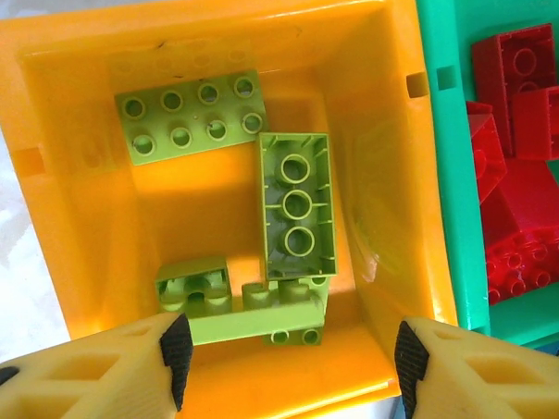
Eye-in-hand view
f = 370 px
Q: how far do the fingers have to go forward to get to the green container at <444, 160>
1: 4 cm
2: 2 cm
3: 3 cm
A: 1
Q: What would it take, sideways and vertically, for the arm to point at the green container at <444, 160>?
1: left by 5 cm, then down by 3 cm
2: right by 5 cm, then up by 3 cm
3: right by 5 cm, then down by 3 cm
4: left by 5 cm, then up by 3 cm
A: 2
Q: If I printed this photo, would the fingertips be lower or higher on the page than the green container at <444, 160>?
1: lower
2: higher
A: 1
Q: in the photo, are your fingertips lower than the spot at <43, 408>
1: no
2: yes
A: 1
